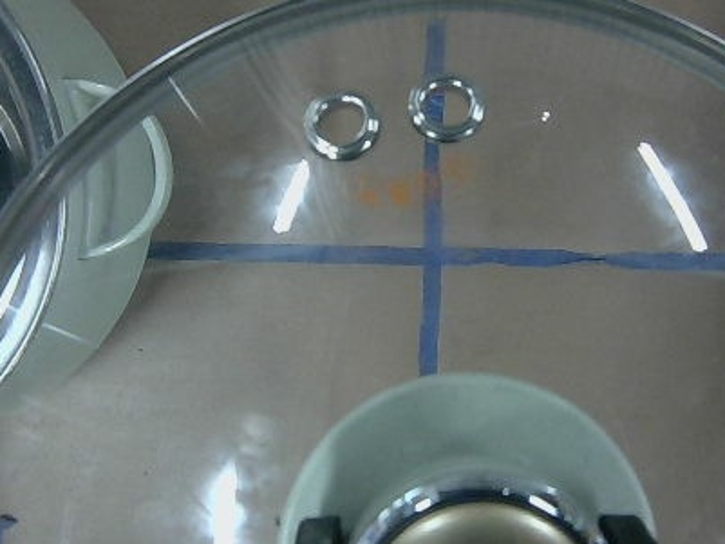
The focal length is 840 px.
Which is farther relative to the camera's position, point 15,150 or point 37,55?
point 15,150

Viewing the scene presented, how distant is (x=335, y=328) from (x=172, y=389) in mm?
96

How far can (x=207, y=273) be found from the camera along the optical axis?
1.522 ft

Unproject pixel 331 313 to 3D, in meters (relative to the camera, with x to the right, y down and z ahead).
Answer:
(-0.017, 0.023, 0.464)

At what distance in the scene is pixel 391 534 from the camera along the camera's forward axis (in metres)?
0.135

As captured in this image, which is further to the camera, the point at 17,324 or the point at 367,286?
the point at 367,286

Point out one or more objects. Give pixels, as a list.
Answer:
- clear glass lid (548, 279)

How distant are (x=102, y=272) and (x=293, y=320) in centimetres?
12.2

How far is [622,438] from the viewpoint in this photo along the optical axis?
1.527ft

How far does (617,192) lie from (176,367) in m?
0.260

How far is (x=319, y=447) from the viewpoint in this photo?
16.3cm

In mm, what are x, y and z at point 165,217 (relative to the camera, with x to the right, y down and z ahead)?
(-107, -30, 461)

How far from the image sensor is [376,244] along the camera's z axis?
0.459 m

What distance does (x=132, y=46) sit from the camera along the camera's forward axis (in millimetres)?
452

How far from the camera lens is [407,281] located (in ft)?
1.511

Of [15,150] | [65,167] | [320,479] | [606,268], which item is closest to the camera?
[320,479]

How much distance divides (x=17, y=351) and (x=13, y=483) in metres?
0.175

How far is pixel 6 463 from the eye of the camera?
0.479 meters
